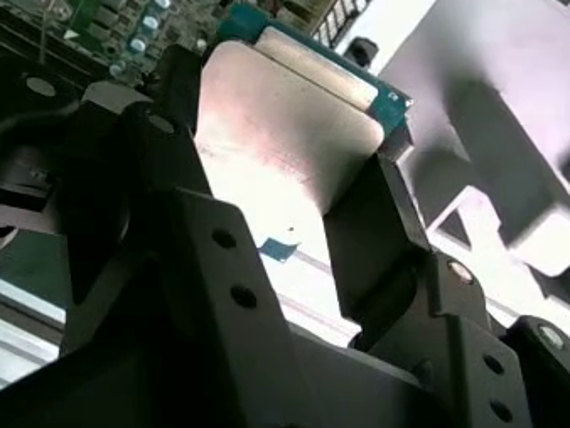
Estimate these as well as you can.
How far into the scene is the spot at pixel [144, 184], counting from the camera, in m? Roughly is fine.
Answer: About 0.10 m.
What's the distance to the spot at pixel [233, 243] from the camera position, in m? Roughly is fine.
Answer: About 0.09 m.
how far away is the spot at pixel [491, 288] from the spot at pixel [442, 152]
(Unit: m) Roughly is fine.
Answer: About 0.12 m.
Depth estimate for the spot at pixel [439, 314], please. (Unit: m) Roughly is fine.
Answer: About 0.11 m.
